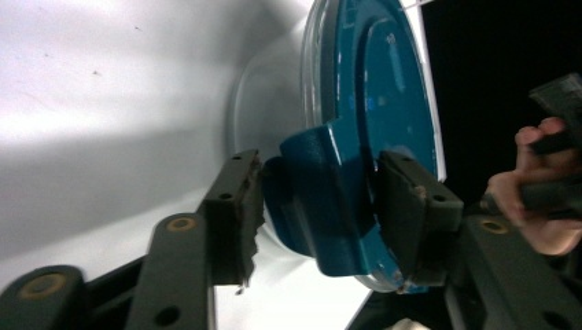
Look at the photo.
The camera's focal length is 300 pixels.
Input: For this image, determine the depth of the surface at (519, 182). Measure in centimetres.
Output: 26.9 centimetres.
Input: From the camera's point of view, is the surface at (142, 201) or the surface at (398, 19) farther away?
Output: The surface at (398, 19).
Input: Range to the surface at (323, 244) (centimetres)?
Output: 9.5 centimetres.
